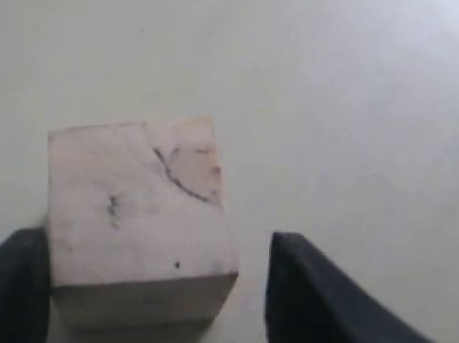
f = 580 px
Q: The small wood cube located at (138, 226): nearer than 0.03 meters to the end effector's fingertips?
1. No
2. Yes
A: 2.
